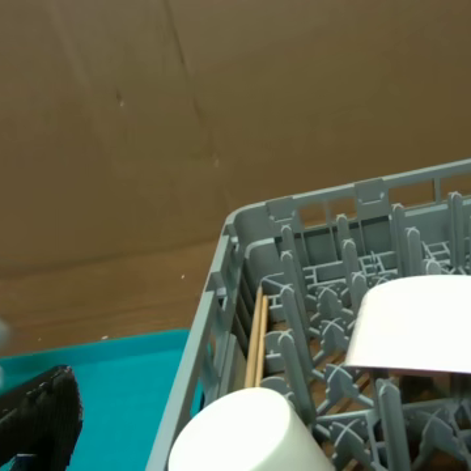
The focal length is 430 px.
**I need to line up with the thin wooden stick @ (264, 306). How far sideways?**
left: 1.7 centimeters

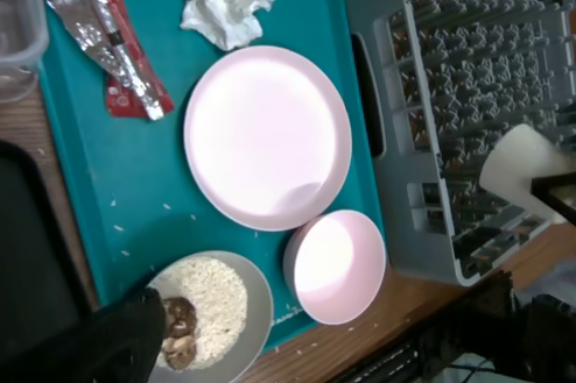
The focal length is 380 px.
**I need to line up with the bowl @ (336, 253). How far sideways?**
left: 1.1 centimeters

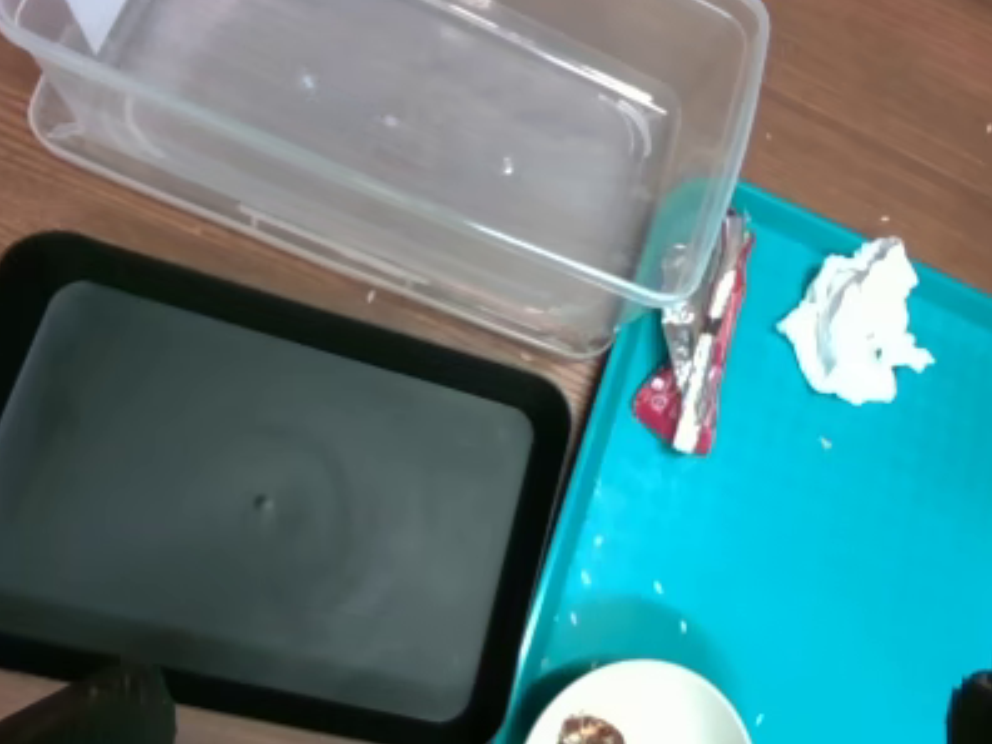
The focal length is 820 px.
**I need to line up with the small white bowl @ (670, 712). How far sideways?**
right: 5.4 centimeters

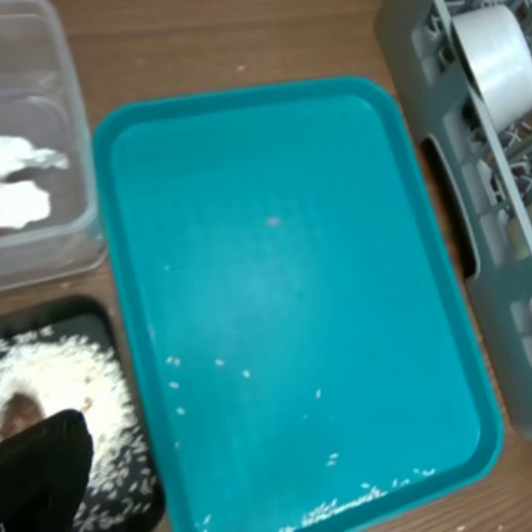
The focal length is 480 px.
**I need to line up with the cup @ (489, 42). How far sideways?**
right: 14.5 centimeters

